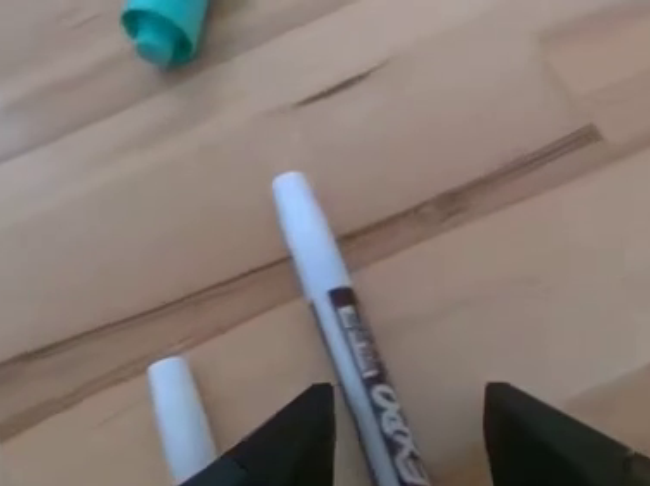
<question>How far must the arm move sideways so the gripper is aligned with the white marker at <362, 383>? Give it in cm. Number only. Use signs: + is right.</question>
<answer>-1.0</answer>
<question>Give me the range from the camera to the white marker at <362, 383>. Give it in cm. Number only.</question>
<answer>11.3</answer>
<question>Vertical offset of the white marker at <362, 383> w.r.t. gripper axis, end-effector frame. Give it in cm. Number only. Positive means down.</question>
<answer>-0.4</answer>
